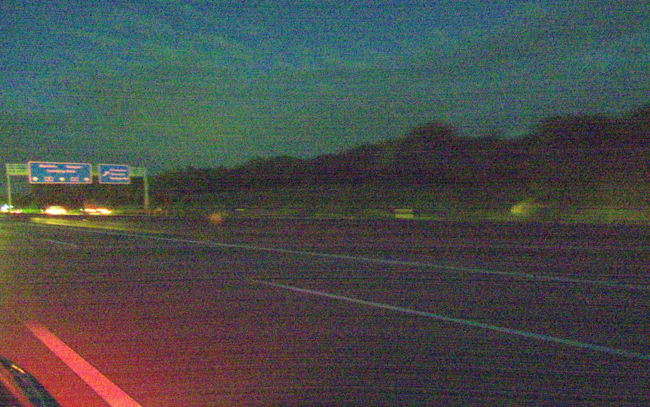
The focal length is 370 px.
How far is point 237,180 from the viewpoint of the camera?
237ft

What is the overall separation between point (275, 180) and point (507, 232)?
2100 inches

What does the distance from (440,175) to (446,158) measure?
1727mm

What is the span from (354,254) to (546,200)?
2307cm

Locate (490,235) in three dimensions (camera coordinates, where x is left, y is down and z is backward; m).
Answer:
(-4.24, 0.79, -9.45)

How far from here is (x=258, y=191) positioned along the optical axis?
6501 centimetres

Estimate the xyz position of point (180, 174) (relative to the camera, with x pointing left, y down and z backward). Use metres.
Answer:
(30.58, -5.92, -78.83)

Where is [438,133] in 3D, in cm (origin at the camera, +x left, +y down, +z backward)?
(-1310, -784, -4250)

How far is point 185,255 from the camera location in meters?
11.6

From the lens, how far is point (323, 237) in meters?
13.2

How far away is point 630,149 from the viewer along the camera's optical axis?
27339 mm

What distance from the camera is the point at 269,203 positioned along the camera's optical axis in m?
51.5

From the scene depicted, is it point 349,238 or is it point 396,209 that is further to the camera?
point 396,209

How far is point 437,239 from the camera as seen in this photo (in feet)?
34.0

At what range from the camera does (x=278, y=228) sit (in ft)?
48.8

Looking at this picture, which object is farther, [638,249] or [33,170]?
[33,170]

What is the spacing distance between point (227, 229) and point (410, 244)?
376 inches

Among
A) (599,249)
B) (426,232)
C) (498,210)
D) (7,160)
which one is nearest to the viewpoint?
(599,249)

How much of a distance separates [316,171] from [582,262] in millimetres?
50988

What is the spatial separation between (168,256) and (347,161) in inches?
1552

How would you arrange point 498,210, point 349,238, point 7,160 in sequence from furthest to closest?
point 7,160
point 498,210
point 349,238

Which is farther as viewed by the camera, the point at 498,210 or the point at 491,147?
the point at 491,147

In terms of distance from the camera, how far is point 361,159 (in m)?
47.1
